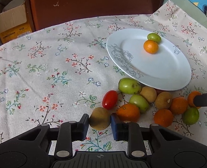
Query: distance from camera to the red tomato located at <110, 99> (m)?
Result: 0.183 m
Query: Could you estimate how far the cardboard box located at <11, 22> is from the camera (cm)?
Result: 31.4 cm
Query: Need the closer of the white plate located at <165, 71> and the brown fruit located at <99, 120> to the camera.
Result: The brown fruit
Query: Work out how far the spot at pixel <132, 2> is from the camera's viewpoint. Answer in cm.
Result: 34.6 cm
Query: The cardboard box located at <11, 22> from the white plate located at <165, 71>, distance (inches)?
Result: 19.1 in
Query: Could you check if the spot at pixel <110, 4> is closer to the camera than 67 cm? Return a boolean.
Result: True
